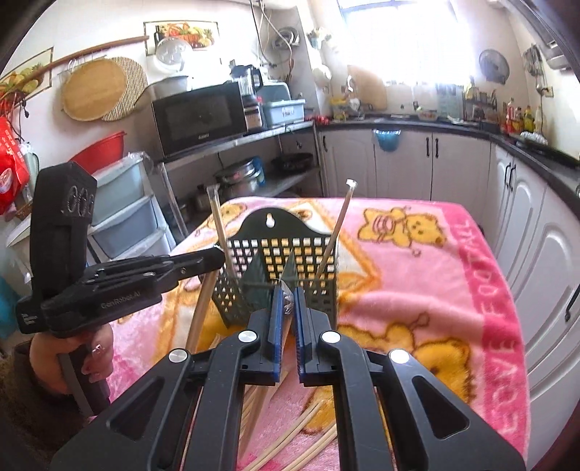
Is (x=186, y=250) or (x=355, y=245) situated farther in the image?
(x=186, y=250)

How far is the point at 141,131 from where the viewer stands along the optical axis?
818mm

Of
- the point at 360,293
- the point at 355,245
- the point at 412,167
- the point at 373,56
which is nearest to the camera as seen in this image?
the point at 360,293

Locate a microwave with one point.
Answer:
[199,116]

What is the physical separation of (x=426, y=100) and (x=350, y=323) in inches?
75.64

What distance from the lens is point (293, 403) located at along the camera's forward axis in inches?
8.12

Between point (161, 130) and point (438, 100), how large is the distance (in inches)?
75.58

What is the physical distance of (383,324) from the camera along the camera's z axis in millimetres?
277

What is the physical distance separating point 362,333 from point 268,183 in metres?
1.268

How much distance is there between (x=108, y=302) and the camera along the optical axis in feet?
0.302

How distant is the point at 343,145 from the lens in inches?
57.93

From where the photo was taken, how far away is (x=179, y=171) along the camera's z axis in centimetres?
115.8

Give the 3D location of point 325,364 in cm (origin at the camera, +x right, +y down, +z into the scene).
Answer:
(1.3, 4.3, 6.6)

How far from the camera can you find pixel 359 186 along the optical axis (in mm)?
1579

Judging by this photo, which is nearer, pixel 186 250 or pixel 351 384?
pixel 351 384

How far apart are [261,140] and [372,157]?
33.37 inches

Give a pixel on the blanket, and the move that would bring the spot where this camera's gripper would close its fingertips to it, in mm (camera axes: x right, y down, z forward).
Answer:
(417, 290), offset (208, 47, 180)

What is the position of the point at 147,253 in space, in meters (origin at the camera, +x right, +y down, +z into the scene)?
(-0.583, 0.060, 0.793)

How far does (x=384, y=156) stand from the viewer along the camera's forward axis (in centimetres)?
132.8
